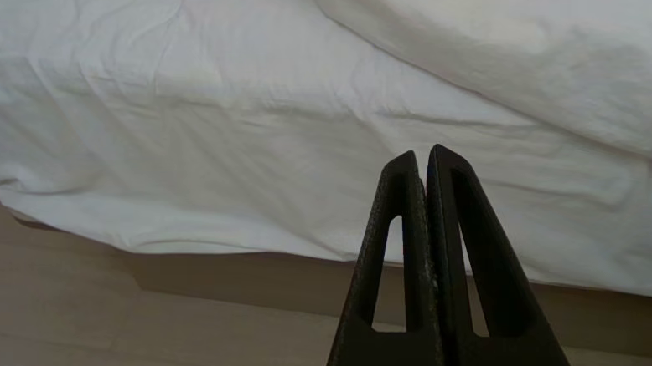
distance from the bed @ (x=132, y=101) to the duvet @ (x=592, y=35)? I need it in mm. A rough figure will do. Approx. 491 mm.
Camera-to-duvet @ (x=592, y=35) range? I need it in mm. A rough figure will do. Approx. 471 mm.
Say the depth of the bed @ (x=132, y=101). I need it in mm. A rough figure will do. Approx. 649 mm.
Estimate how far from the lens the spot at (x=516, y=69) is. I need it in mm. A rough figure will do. Approx. 500 mm.
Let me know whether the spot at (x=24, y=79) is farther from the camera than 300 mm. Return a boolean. True
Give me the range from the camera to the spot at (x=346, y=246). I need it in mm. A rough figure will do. Approx. 674 mm.
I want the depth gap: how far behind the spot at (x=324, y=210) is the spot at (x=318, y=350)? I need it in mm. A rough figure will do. Approx. 282 mm.
